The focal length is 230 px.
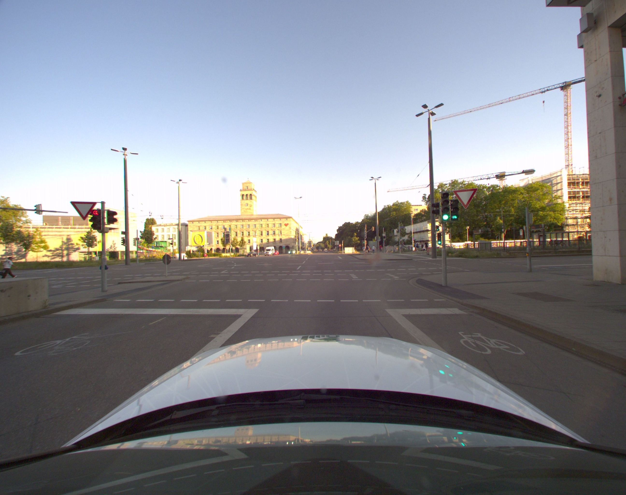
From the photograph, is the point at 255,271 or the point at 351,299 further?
the point at 255,271

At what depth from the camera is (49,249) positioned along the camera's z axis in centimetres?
5413

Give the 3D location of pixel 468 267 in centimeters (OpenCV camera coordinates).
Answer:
(1035, 142, 1604)

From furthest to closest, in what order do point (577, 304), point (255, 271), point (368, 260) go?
point (368, 260)
point (255, 271)
point (577, 304)

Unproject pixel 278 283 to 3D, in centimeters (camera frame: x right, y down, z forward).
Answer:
(-175, 169, 1060)

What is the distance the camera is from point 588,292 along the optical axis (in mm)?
7171

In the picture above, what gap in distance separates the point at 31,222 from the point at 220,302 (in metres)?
112

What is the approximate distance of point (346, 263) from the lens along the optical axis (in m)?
21.8

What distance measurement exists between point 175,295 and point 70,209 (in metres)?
5.68

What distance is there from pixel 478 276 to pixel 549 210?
77.1 m

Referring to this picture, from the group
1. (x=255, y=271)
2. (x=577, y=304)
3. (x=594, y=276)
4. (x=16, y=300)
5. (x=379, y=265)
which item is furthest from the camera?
(x=379, y=265)

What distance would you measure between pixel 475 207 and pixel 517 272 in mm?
75344

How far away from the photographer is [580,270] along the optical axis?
41.8 feet

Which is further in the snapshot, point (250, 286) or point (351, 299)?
point (250, 286)

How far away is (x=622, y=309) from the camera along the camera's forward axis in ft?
18.0

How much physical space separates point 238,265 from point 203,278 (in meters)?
11.1

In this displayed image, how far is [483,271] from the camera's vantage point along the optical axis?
13.7 metres

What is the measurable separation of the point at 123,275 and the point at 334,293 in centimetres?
1799

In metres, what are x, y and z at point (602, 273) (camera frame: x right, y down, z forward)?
(10.76, 1.02, 8.85)

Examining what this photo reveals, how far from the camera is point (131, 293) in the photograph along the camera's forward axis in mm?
8781

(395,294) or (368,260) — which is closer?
(395,294)

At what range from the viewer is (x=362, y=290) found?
8.75m

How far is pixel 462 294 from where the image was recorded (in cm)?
759
